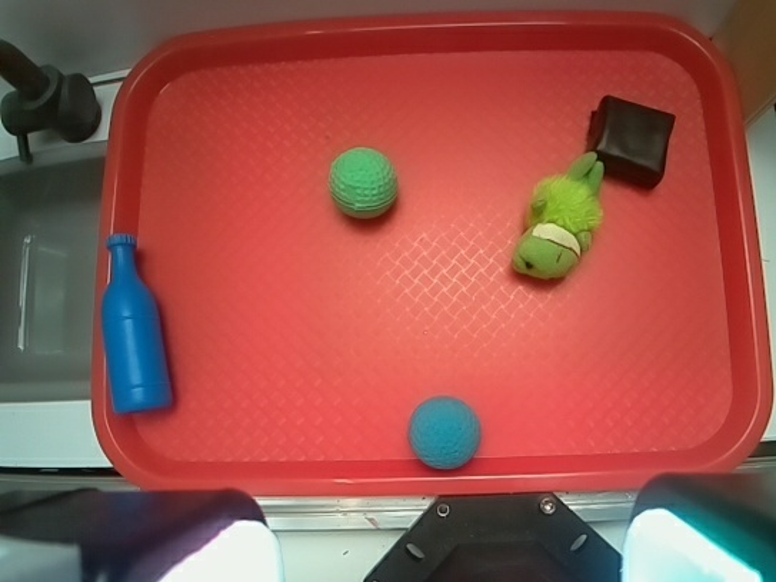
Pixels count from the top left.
- Am I right that the blue plastic bottle is wider than 1cm?
(a) No (b) Yes
- (b) Yes
- The black block: how wide?
(a) 2.4cm (b) 5.2cm
- (b) 5.2cm
- How wide is the pale green dimpled ball located at (365, 185) from the gripper's point of view?
(a) 1.9cm (b) 2.8cm (c) 4.1cm
- (c) 4.1cm
- Can you tell me which is farther away, the blue ball located at (445, 433) or the red tray?
(a) the blue ball (b) the red tray
- (b) the red tray
- Can u tell how long the blue plastic bottle is
(a) 11.1cm (b) 20.7cm
- (a) 11.1cm
- Grasp planning: width of the blue ball located at (445, 433)?
(a) 4.0cm (b) 0.9cm (c) 1.5cm (d) 2.4cm
- (a) 4.0cm
